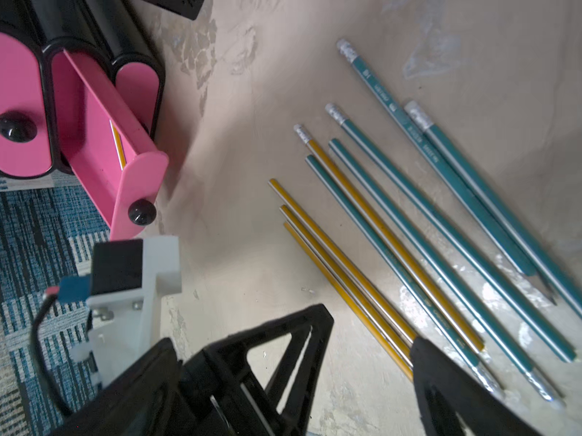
Relative to the camera, point [313, 69] sits at a depth of 0.187 m.
Ranking point [29, 79] and point [363, 33] by depth, the farther comes out as point [29, 79].
Relative to the camera, point [435, 302] sits at a depth of 0.154 m.
The estimated depth of point [33, 257] from the camera is 0.624 m.
Between point [244, 147] and point [416, 21], the object deeper in the scene is point [244, 147].
The distance from point [244, 147] to point [29, 79] is 0.241 m.
